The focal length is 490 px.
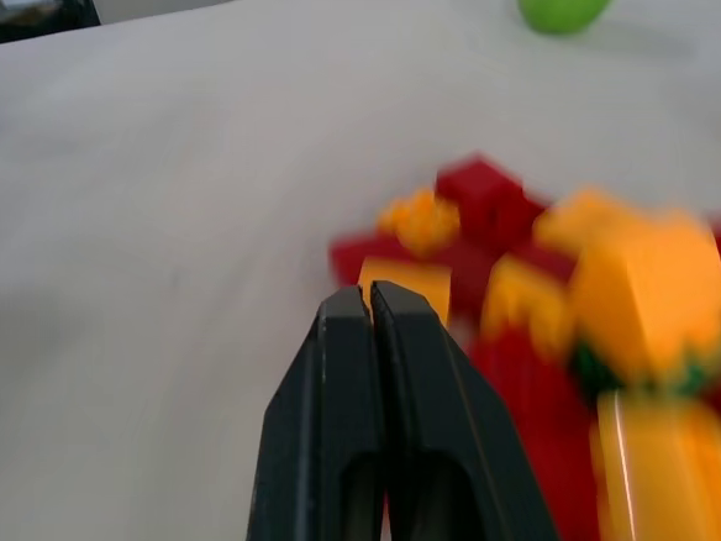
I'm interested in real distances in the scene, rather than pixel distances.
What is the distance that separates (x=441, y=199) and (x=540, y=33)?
0.263 m

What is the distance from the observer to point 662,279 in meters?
0.141

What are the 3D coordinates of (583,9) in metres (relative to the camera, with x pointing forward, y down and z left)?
(0.388, -0.208, -0.177)

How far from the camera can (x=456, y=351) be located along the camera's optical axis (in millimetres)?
71

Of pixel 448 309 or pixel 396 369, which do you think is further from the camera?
pixel 448 309

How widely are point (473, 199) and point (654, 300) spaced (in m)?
0.096

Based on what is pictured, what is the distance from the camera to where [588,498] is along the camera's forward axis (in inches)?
5.10

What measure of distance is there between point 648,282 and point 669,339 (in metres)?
0.017

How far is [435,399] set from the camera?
6.2 cm

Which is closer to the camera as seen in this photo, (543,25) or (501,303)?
(501,303)

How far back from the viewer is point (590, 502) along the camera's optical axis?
12.9 cm

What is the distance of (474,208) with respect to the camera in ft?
0.716

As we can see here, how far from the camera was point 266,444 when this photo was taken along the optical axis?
0.203ft

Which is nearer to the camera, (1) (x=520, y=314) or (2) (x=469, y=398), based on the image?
(2) (x=469, y=398)

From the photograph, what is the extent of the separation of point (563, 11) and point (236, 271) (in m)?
0.347

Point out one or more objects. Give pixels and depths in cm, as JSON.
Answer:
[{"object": "big orange brick", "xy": [654, 294], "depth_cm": 13.9}]

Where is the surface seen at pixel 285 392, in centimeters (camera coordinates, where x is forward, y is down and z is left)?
(6.7, 1.7, 1.0)

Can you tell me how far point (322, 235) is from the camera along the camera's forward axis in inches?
9.16
